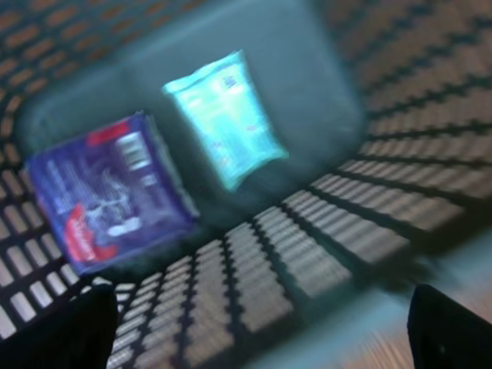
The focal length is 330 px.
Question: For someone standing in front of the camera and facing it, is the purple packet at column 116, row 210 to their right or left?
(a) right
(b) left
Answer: a

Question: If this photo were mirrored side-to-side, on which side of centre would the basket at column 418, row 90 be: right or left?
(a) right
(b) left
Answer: b

